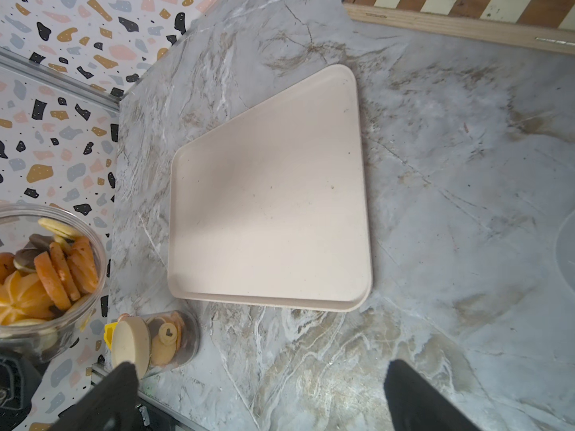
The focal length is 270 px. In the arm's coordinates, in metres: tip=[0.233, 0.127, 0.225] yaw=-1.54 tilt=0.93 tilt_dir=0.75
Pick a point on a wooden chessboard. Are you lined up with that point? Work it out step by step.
Wooden chessboard: pixel (526, 6)
Where the gripper would land, going straight down: (414, 315)
Error right in the image: about 0.102 m
Error up in the image: about 0.216 m
Image right, in the arm's axes = (cos(yaw), sin(yaw)) = (cos(-1.54), sin(-1.54)) = (0.031, -1.000)
Image up, in the arm's axes = (-sin(yaw), cos(yaw)) = (1.000, 0.031)
Move = error right * image right + error up * image up = 0.102 * (0.031, -1.000) + 0.216 * (1.000, 0.031) = (0.219, -0.095) m
New position = tip + move = (0.233, 0.127) + (0.219, -0.095) = (0.452, 0.032) m
Distance to move = sqrt(0.219^2 + (-0.095)^2) = 0.239 m
Lined up (within 0.02 m)? 0.239 >= 0.02, so no
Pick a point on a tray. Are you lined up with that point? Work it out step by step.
Tray: pixel (269, 221)
Where the gripper would land, going straight down: (414, 315)
Error right in the image: about -0.167 m
Error up in the image: about 0.101 m
Image right, in the arm's axes = (cos(yaw), sin(yaw)) = (cos(-1.54), sin(-1.54)) = (0.031, -1.000)
Image up, in the arm's axes = (-sin(yaw), cos(yaw)) = (1.000, 0.031)
Move = error right * image right + error up * image up = -0.167 * (0.031, -1.000) + 0.101 * (1.000, 0.031) = (0.096, 0.170) m
New position = tip + move = (0.233, 0.127) + (0.096, 0.170) = (0.329, 0.297) m
Distance to move = sqrt(0.096^2 + 0.170^2) = 0.195 m
Lined up (within 0.02 m)? 0.195 >= 0.02, so no
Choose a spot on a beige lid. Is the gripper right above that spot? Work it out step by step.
Beige lid: pixel (130, 342)
Where the gripper would land, going straight down: (414, 315)
Error right in the image: about -0.330 m
Error up in the image: about -0.054 m
Image right, in the arm's axes = (cos(yaw), sin(yaw)) = (cos(-1.54), sin(-1.54)) = (0.031, -1.000)
Image up, in the arm's axes = (-sin(yaw), cos(yaw)) = (1.000, 0.031)
Move = error right * image right + error up * image up = -0.330 * (0.031, -1.000) + (-0.054) * (1.000, 0.031) = (-0.064, 0.328) m
New position = tip + move = (0.233, 0.127) + (-0.064, 0.328) = (0.169, 0.455) m
Distance to move = sqrt((-0.064)^2 + 0.328^2) = 0.334 m
Lined up (within 0.02 m)? 0.334 >= 0.02, so no
